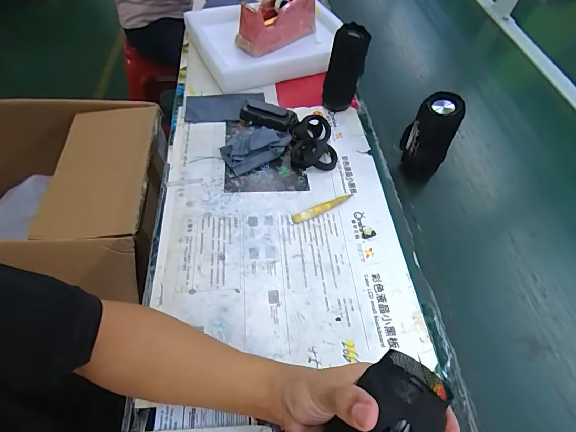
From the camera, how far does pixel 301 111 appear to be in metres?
0.737

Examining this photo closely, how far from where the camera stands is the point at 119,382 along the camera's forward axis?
1.150 ft

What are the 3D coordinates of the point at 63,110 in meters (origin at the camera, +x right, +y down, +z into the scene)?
(-0.531, -0.249, 0.807)

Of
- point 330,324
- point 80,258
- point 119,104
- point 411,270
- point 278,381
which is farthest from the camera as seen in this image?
point 119,104

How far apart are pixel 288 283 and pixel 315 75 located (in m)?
0.536

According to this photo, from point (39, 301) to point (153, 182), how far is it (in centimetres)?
39.6

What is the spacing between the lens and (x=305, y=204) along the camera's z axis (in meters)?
0.571

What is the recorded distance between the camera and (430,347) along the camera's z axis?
437 mm

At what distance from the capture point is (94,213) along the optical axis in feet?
3.129

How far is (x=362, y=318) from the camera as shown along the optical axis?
0.455 meters

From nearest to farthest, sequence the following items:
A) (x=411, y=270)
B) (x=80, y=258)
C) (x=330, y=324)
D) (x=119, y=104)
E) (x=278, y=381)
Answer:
1. (x=278, y=381)
2. (x=330, y=324)
3. (x=411, y=270)
4. (x=80, y=258)
5. (x=119, y=104)

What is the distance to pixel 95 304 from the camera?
0.364 metres

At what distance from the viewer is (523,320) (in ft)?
1.547

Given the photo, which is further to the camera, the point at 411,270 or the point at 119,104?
the point at 119,104

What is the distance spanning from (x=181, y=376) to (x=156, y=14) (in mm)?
1422

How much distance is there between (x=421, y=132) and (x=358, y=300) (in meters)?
0.299

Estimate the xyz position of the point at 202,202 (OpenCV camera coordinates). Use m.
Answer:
(-0.143, -0.022, 0.562)

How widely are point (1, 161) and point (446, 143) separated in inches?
43.57

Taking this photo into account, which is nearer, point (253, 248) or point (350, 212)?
point (253, 248)

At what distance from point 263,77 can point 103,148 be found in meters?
0.456

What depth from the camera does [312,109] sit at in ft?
2.401

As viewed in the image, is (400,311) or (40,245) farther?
(40,245)

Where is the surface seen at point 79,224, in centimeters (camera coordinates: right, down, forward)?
(-58.8, 2.4, 94.1)
